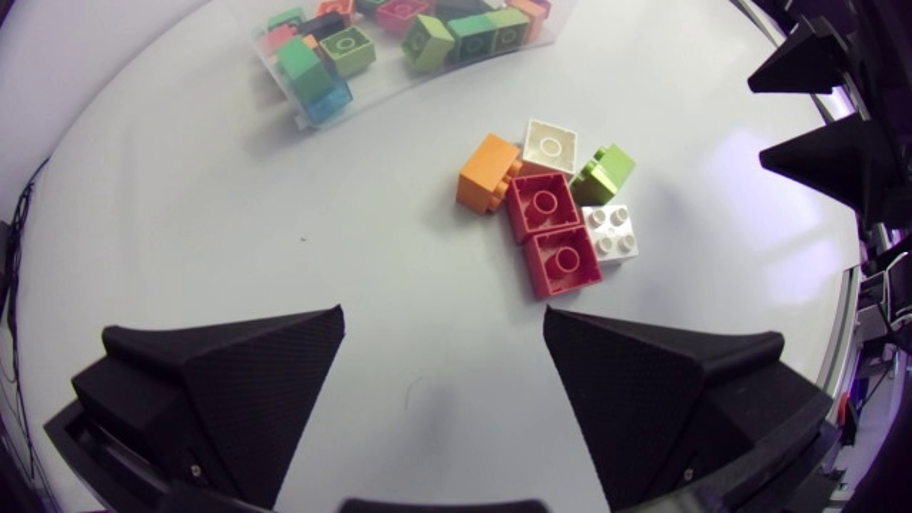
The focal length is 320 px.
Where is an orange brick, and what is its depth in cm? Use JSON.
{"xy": [486, 170], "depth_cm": 15.8}
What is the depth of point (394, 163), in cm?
19.4
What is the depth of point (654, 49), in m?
0.255
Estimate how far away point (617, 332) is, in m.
0.063
